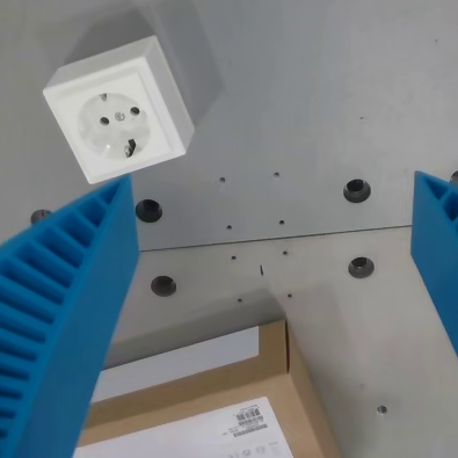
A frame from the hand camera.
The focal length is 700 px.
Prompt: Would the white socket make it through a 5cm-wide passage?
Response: no

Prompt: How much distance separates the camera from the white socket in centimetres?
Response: about 39.7cm

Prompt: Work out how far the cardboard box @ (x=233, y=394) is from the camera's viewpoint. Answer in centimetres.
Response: about 45.8cm

